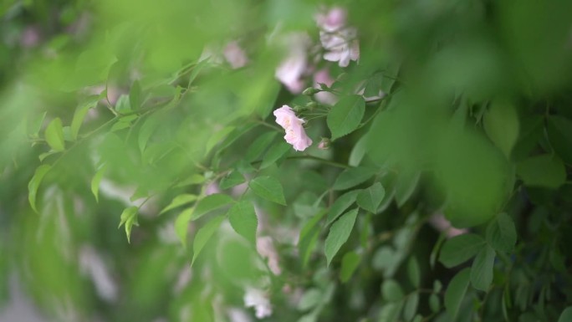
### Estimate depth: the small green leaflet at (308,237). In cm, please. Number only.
89.9

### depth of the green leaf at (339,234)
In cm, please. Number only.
70.6

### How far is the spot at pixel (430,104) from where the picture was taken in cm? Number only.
45.8

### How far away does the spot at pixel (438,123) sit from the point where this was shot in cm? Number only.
45.9

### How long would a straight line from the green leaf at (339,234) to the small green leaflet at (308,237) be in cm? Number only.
19.5

